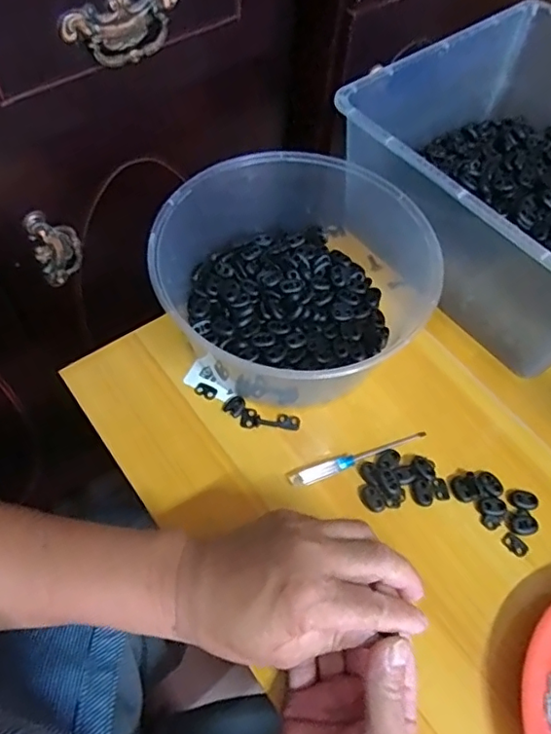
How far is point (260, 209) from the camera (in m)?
0.440
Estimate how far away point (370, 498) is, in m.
0.434
